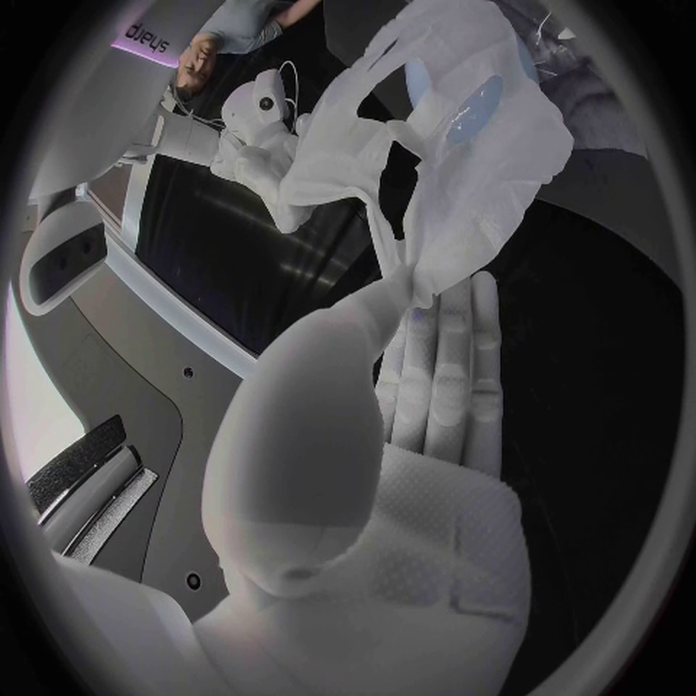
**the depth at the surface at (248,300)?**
4.4 ft

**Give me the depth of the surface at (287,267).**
4.0 ft

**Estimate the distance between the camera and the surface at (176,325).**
3.9 ft

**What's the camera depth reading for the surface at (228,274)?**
4.0 ft

